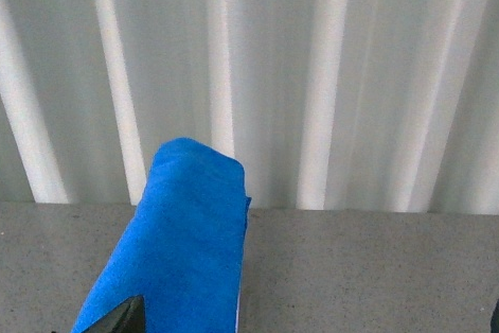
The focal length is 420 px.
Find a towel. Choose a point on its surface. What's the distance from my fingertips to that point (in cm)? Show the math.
Where the fingertips would meet: pixel (313, 313), depth: about 10.2 cm
Towel: pixel (186, 272), depth: about 33.2 cm
Forward = object depth - fingertip depth = 33.2 - 10.2 = 23.0 cm
Right of the fingertips: about -7.9 cm
Down from the fingertips: about 1.6 cm
Distance = sqrt(forward^2 + right^2 + down^2) = sqrt(23.0^2 + (-7.9)^2 + 1.6^2) = 24.4 cm
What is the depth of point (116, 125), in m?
0.630
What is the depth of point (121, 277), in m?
0.300
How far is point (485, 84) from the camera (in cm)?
61.9
